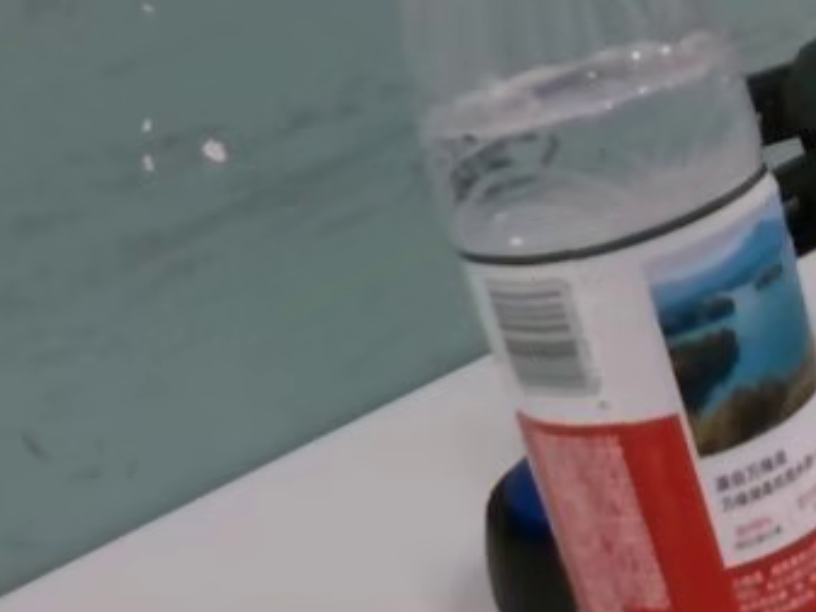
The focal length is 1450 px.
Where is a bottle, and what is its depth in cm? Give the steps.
Location: (588, 127)
Endpoints: (466, 273), (773, 181)
Apparent size = sqrt((773 - 466)**2 + (273 - 181)**2) = 320 px
Actual size ~ 6.2 cm
Distance from the camera = focal length * actual size / apparent size = 1450 * 6.2 / 320 = 28.1 cm
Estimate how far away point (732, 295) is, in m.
0.280
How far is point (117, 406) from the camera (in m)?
0.559
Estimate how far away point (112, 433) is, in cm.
56.1
